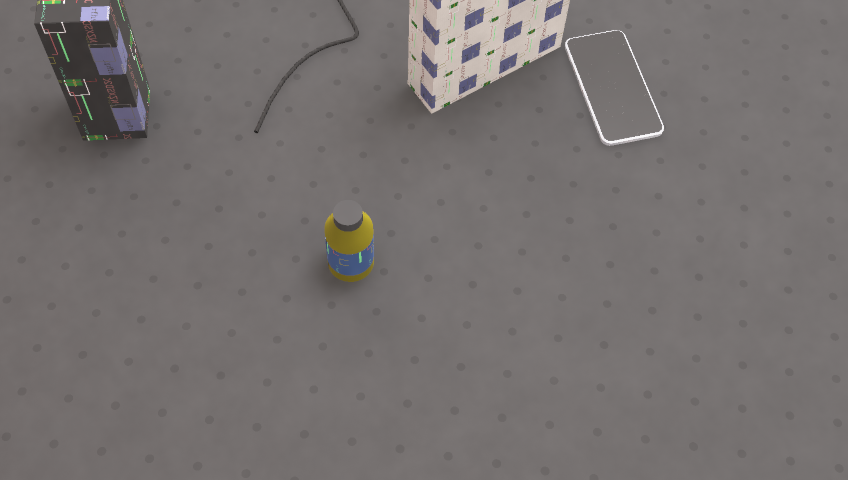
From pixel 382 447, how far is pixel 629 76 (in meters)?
0.545

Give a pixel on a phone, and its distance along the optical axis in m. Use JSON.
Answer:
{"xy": [613, 88], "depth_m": 1.341}

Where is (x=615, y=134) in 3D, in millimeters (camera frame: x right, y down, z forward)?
(223, -123, 1309)

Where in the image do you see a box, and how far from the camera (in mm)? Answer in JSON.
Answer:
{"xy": [96, 66], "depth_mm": 1179}

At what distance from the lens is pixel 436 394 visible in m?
1.154

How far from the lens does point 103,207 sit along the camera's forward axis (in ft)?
4.107

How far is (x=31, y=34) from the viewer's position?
1.368 metres

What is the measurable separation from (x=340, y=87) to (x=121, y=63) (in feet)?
0.892

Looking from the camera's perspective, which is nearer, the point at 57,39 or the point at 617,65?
the point at 57,39

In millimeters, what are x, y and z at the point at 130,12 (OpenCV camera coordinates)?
(-362, -281, 1389)

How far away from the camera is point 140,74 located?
1.275 meters

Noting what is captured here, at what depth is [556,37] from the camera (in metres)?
1.356

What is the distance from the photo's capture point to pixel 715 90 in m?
1.354

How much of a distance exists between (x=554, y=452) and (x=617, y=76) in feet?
1.565

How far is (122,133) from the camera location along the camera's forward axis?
4.221 feet

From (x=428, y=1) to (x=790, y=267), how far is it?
1.611ft

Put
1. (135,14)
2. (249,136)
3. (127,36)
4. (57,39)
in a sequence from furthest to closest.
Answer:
(135,14) → (249,136) → (127,36) → (57,39)

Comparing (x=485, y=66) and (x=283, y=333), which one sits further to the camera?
(x=485, y=66)

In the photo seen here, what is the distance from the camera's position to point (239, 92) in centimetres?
133.4
